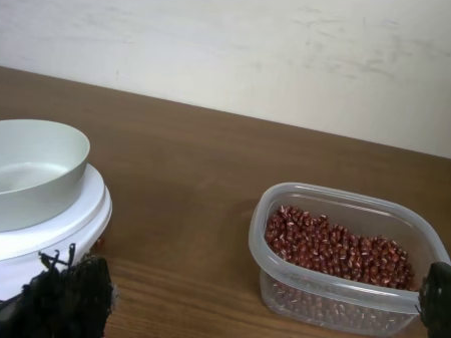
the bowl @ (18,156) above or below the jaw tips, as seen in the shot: above
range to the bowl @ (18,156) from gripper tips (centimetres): 33.0
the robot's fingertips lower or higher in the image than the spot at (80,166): lower
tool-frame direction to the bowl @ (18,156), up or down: down
